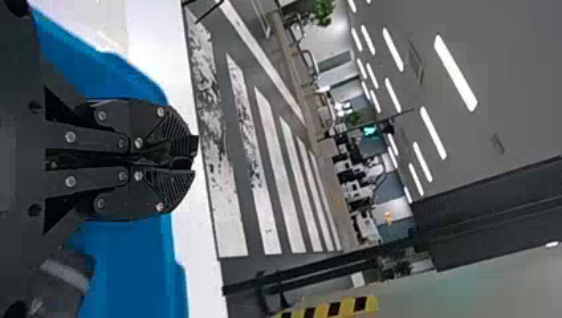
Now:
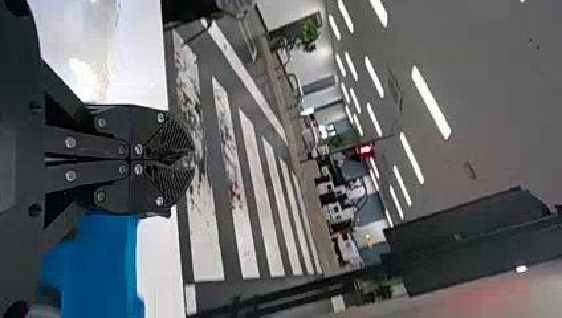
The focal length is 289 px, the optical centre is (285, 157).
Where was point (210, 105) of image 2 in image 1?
[226, 84]
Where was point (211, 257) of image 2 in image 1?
[234, 234]
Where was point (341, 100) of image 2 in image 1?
[357, 76]
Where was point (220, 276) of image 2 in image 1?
[244, 252]
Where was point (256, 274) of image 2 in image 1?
[278, 251]
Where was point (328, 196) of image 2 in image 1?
[346, 174]
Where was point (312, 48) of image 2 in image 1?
[327, 22]
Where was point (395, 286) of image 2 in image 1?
[415, 263]
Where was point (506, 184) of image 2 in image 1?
[541, 157]
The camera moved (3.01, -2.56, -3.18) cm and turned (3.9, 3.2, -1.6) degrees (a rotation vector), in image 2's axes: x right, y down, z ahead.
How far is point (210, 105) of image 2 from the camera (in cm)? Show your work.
Same point in image 1: (226, 84)
Lens distortion: small
Without the rotation = (226, 84) rotated by (-3.9, -3.2, 1.6) degrees = (212, 102)
Disparity in y = 102 - 105 = -3 px, too small to triangulate
Depth by eye ≈ 301.5 cm
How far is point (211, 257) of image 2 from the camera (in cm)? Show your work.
Same point in image 1: (234, 234)
Lens distortion: small
Without the rotation = (234, 234) rotated by (-3.9, -3.2, 1.6) degrees = (213, 255)
Disparity in x = 213 - 211 = 2 px, too small to triangulate
Depth by eye ≈ 206.0 cm
